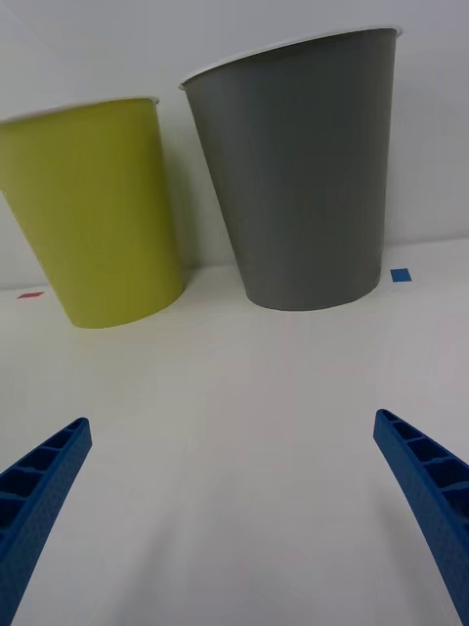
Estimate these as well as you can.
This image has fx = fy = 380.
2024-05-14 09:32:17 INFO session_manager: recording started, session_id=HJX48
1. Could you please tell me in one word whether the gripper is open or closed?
Open
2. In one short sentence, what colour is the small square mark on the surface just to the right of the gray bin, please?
The small square mark is blue.
3. Tell me how far it is between the gray bin at (303, 185) and the light green bin at (102, 215). Use cm.
I get 20.7 cm.
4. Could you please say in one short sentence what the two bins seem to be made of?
The two bins seem to be made of plastic.
5. Measure the spot at pixel (117, 284) to the spot at pixel (300, 39), straight line. Use cm.
Close to 29.0 cm.
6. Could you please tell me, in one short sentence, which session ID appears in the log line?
The session ID in the log line is HJX48.
